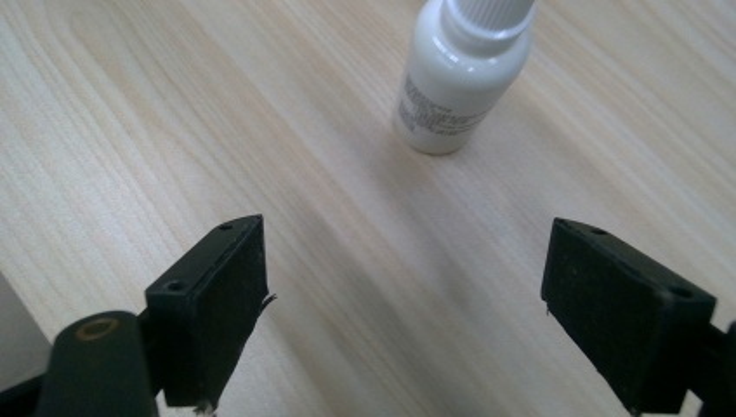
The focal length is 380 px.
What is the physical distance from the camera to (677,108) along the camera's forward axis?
152 mm

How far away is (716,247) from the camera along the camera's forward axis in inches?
5.56

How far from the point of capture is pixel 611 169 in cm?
14.5

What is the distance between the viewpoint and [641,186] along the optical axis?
0.475ft

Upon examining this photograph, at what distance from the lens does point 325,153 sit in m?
0.139

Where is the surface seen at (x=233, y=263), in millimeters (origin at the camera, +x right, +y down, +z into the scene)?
(-26, 10, 73)

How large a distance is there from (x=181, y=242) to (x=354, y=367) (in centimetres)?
7.3

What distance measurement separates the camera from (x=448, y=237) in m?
0.136

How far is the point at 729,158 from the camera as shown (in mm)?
149

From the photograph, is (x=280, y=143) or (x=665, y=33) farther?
(x=665, y=33)

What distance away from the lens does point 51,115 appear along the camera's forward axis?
13.6cm

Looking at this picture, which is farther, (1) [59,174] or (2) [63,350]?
(1) [59,174]

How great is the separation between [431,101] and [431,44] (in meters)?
0.017

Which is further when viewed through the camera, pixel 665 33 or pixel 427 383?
pixel 665 33

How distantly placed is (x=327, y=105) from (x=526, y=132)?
78 millimetres

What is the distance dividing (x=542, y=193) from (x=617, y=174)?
0.032 m

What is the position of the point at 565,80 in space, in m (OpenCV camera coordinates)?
(0.081, -0.052, 0.152)

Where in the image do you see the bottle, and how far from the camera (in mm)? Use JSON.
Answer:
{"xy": [460, 70], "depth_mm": 93}
